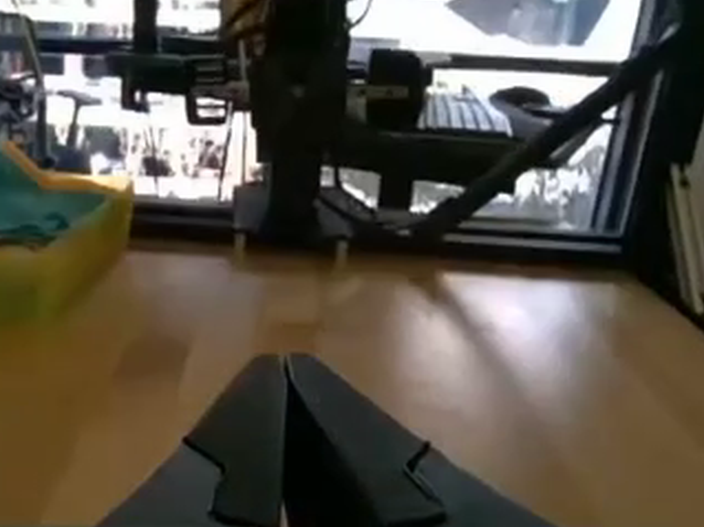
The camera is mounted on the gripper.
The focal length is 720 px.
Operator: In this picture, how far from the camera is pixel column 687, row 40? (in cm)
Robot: 72.9cm
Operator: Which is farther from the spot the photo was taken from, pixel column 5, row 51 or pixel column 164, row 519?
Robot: Pixel column 5, row 51
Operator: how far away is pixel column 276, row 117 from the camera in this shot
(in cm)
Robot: 56.0cm
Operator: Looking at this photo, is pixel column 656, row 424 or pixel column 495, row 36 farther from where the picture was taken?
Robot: Pixel column 495, row 36
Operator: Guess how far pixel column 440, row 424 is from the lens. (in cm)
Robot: 45.2cm
